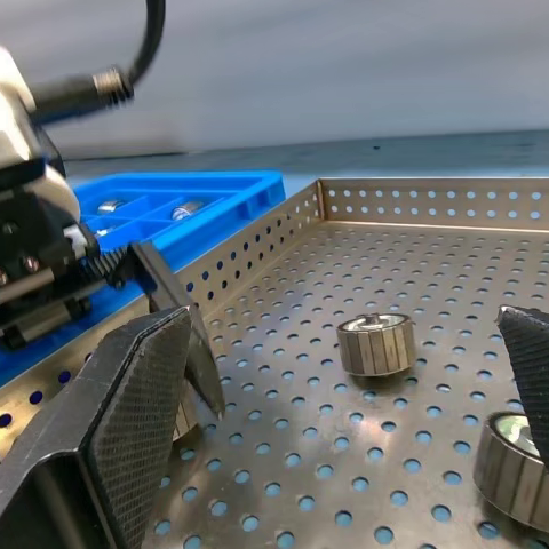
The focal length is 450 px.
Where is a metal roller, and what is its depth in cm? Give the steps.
Location: (375, 342)
Edge pixels: (340, 349), (413, 340)
Size in pixels = √((413 − 340)² + (349 − 340)²) = 74 px
True size ≈ 3.4 cm
Distance from the camera = focal length × true size ÷ size in pixels = 450 × 3.4 ÷ 74 = 20.7 cm
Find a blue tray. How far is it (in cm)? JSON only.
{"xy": [236, 197], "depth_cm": 32.9}
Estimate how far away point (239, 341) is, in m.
0.267
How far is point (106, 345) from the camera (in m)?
0.075
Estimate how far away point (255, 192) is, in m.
0.336
